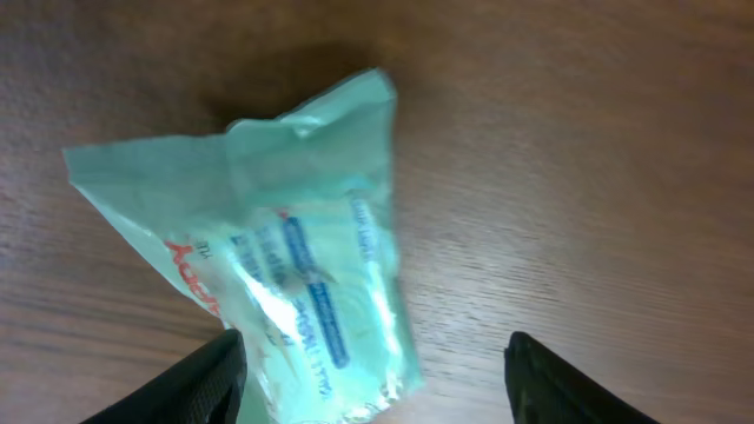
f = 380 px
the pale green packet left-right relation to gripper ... Left.
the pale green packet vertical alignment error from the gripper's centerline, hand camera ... Up 3.0 centimeters.
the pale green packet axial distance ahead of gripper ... 2.1 centimeters.
